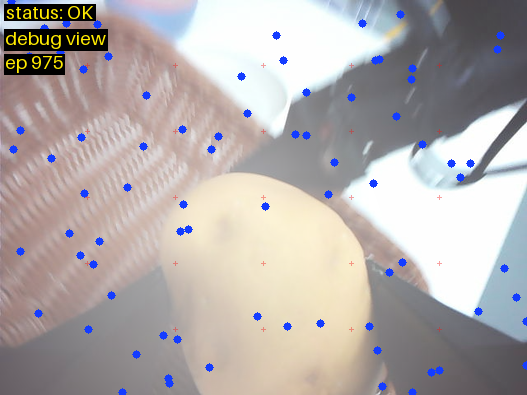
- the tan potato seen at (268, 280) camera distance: 94 millimetres.
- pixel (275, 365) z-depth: 92 millimetres.
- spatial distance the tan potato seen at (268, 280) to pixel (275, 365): 21 millimetres.
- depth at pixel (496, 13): 184 millimetres.
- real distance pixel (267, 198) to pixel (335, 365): 47 millimetres.
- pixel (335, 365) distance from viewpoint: 96 millimetres.
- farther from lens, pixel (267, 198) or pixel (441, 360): Pixel (267, 198).
